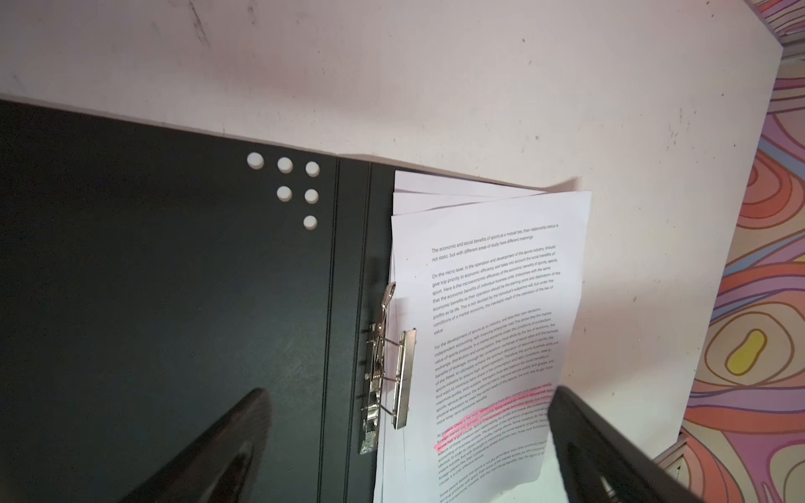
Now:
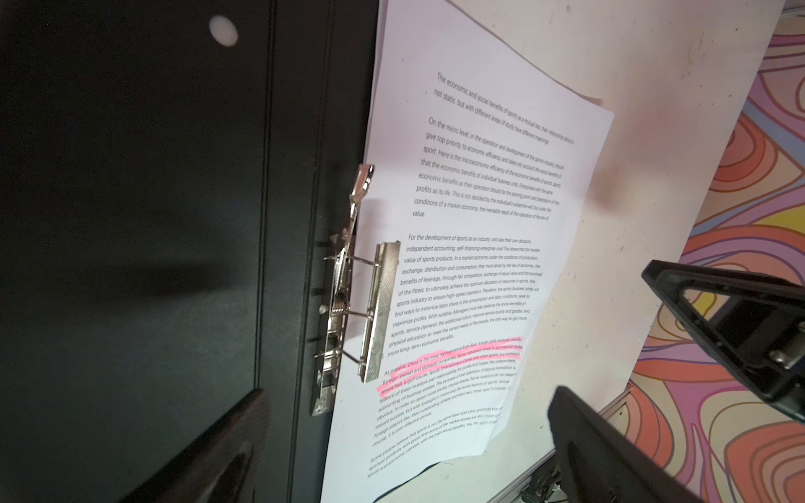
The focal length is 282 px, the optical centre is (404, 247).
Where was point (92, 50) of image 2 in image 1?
[250, 249]
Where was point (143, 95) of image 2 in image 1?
[270, 264]
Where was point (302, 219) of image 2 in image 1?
[351, 316]
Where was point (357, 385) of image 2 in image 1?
[391, 431]
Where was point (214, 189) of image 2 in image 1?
[302, 306]
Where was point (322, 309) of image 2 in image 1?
[366, 376]
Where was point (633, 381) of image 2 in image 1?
[687, 430]
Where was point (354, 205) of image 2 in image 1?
[384, 306]
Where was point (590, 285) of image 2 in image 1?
[605, 336]
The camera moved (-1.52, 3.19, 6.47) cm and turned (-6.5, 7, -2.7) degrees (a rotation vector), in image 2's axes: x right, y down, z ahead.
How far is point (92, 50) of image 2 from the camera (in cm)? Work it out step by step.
Same point in image 1: (250, 249)
Lens distortion: small, but non-square pixels can throw off triangulation
Depth by eye ≈ 8.0 cm
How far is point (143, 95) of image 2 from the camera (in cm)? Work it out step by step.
Same point in image 1: (270, 264)
Lens distortion: small, but non-square pixels can throw off triangulation
Depth by eye ≈ 8.8 cm
